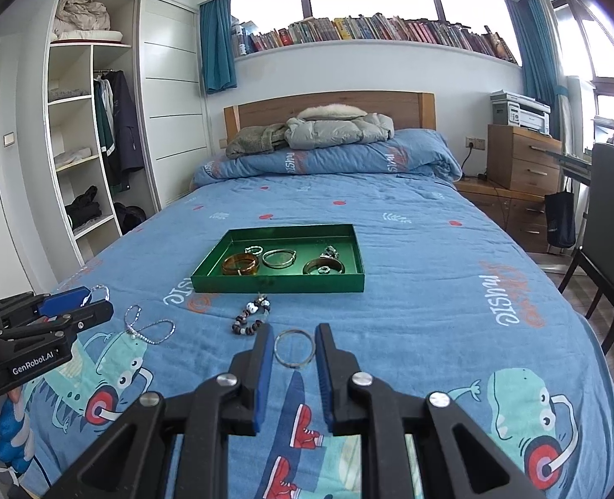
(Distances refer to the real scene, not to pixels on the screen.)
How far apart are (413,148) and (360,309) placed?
3.880 ft

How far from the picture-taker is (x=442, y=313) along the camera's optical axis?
338 millimetres

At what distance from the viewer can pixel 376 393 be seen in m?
0.067

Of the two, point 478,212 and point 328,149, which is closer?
point 478,212

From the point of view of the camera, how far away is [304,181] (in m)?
1.198

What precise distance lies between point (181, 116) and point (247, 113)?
0.515 metres

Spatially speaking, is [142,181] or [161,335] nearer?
[161,335]

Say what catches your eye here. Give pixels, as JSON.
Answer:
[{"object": "small plain silver ring bangle", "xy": [293, 365]}]

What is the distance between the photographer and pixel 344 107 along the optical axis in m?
1.394

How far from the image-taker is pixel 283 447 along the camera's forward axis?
193mm

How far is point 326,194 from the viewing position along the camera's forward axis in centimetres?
95.9

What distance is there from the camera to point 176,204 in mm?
1125

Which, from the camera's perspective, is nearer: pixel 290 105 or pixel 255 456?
pixel 255 456

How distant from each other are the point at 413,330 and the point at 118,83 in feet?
6.234

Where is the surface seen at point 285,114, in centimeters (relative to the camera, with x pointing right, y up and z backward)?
(-14.5, 99.4, -170.3)

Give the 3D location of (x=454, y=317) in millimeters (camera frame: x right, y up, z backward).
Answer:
(220, -97, -326)

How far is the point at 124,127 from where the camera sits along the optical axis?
1.131 meters

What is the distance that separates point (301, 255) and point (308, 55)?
1748mm
